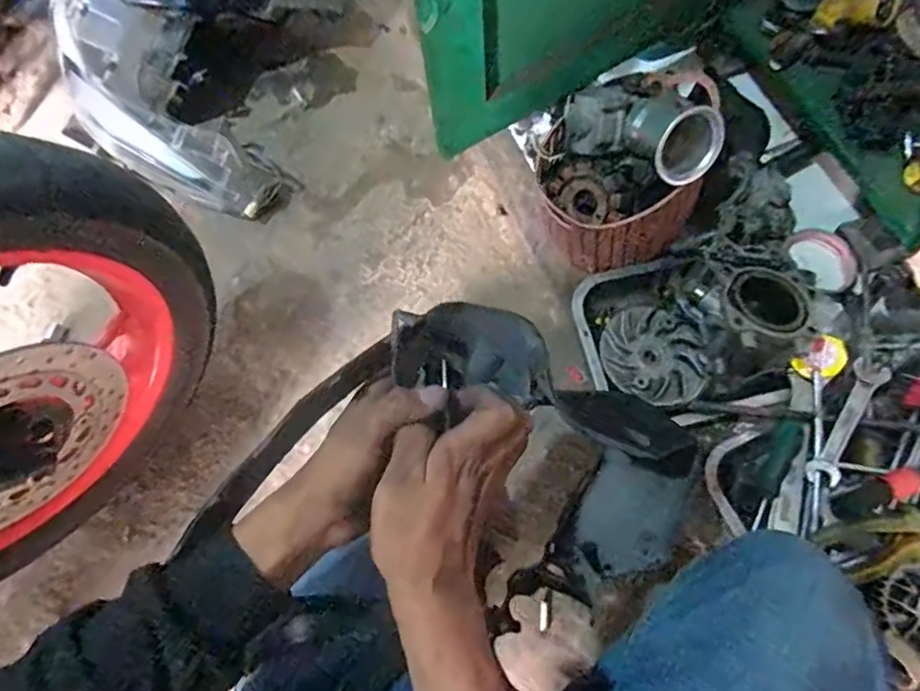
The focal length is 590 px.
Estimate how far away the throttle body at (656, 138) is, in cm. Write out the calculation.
Opposite edges: (568, 105), (719, 154)
Real size across the line of sight ≈ 15.6 cm
Size in the image = √((719 − 568)² + (154 − 105)²) = 159 px
Distance = focal length × real size / size in the image = 590 × 15.6 / 159 = 57.9 cm
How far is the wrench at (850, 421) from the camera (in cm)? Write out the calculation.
Opposite edges: (868, 361), (809, 480)
Real size across the line of sight ≈ 13.2 cm
Size in the image = √((868 − 809)² + (480 − 361)²) = 133 px
Distance = focal length × real size / size in the image = 590 × 13.2 / 133 = 58.6 cm
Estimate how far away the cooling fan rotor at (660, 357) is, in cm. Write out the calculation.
Opposite edges: (600, 358), (707, 358)
Real size across the line of sight ≈ 11.3 cm
Size in the image = 707 − 600 = 107 px
Distance = focal length × real size / size in the image = 590 × 11.3 / 107 = 62.3 cm
